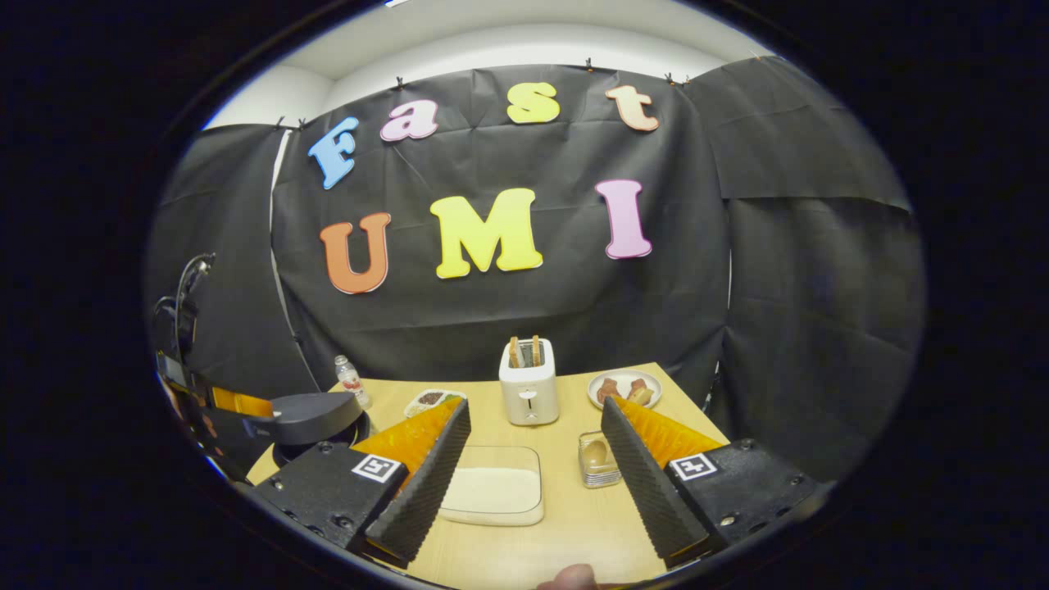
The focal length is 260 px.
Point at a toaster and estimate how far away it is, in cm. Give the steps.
Pixel: (529, 390)
Opposite edges: (500, 385), (554, 380)
Size in the image = sqrt((554 - 500)**2 + (385 - 380)**2) = 54 px
True size ~ 11.7 cm
Depth = focal length * true size / size in the image = 260 * 11.7 / 54 = 56.3 cm
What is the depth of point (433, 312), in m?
0.86
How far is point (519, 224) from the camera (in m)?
0.84
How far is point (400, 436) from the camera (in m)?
0.09
